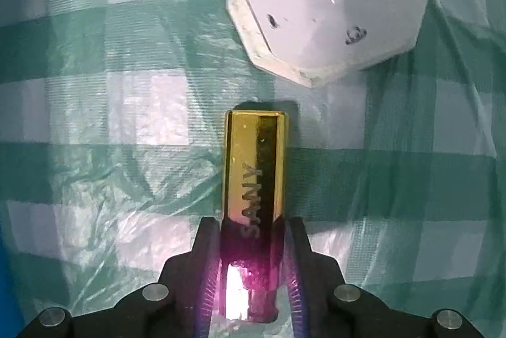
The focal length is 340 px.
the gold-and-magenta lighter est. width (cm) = 2
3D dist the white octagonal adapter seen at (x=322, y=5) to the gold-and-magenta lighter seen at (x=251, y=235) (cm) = 8
